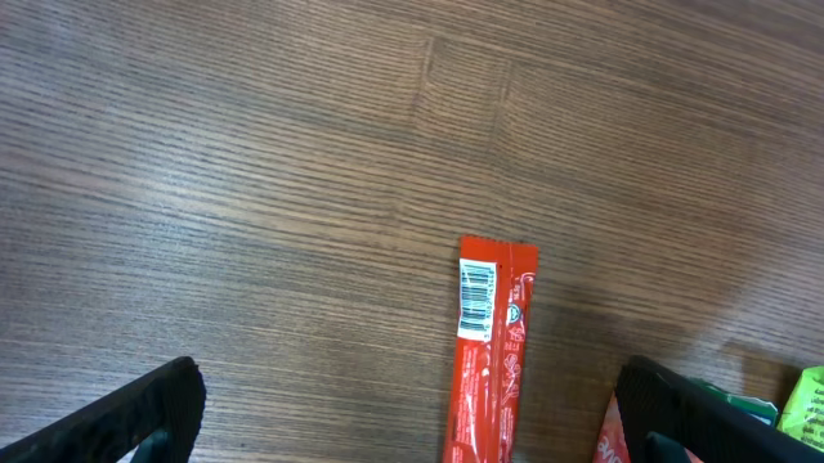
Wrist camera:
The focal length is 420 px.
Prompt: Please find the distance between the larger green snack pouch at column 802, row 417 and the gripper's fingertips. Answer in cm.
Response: 21.1 cm

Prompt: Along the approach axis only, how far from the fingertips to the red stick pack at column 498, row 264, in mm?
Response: 83 mm

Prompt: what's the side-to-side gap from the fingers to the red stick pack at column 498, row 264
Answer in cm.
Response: right 3.7 cm

